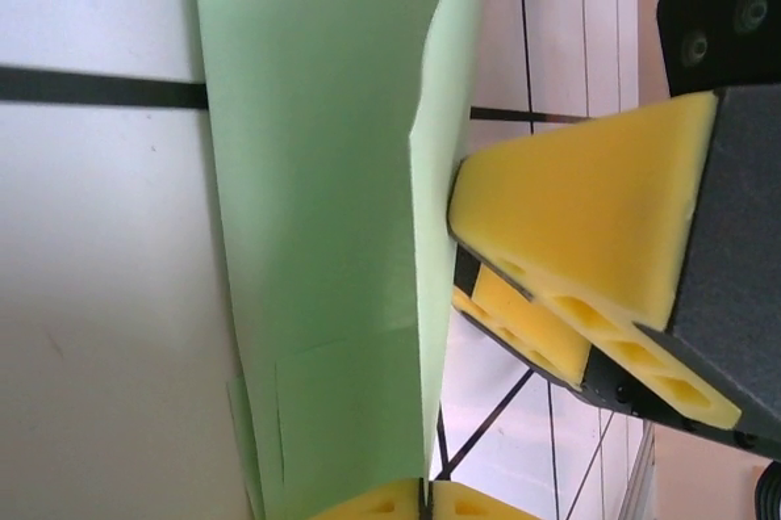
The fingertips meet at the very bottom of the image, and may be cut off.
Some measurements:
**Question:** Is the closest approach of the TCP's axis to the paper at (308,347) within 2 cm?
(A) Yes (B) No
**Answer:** B

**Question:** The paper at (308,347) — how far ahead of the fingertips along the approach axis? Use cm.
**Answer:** 1.1 cm

